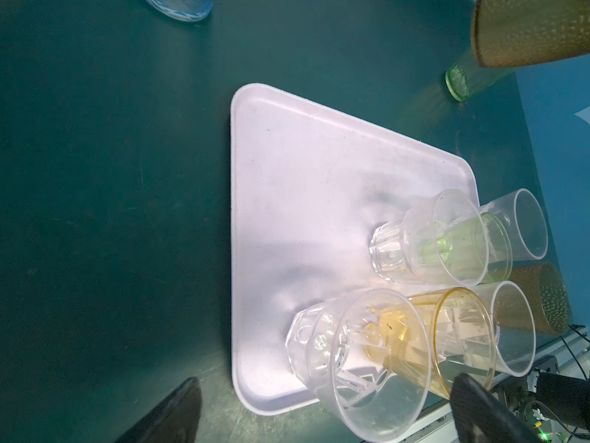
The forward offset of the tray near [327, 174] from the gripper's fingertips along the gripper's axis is 203 millimetres.
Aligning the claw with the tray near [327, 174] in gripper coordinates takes 5 millimetres to the right and 30 millimetres up.
